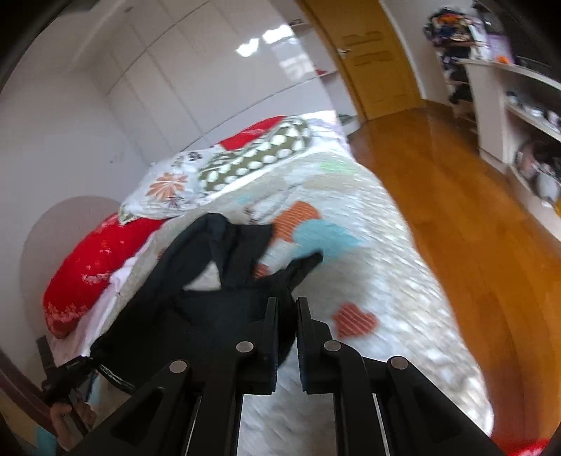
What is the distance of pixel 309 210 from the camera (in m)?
0.34

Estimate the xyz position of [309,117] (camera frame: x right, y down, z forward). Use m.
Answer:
(0.150, -0.732, 1.037)

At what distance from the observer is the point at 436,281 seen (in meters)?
0.23

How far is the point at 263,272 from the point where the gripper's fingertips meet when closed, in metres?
0.17

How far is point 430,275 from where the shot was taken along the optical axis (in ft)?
0.77

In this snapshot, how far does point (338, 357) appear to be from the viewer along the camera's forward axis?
68mm

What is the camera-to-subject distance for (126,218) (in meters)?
0.75

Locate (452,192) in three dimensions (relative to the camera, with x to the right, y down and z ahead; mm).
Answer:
(924, -307, 874)

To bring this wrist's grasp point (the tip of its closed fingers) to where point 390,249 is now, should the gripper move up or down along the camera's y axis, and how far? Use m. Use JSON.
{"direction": "up", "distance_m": 0.036}

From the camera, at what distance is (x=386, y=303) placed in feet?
0.67

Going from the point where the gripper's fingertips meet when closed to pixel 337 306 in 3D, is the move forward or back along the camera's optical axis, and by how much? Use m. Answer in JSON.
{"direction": "forward", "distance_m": 0.085}

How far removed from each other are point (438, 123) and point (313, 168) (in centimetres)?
203.5

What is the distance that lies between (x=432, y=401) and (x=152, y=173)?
109.5 centimetres

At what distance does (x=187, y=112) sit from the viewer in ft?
5.69

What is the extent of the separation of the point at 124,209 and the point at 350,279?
3.026 ft

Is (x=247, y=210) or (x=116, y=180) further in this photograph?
(x=116, y=180)

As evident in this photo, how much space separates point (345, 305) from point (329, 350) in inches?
5.93

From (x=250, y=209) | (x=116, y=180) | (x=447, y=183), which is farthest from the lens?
(x=116, y=180)

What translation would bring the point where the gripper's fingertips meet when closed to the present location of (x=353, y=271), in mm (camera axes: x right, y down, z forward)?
(81, -10, 110)

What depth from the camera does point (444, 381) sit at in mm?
121

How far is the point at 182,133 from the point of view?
1.89 m

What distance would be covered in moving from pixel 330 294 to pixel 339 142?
708 millimetres

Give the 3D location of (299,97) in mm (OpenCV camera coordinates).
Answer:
(160, -1406, 1650)

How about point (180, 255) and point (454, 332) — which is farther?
point (180, 255)

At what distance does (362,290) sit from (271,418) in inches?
6.29

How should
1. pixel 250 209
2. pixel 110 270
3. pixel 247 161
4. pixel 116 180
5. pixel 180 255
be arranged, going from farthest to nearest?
pixel 116 180 > pixel 110 270 > pixel 247 161 > pixel 250 209 > pixel 180 255
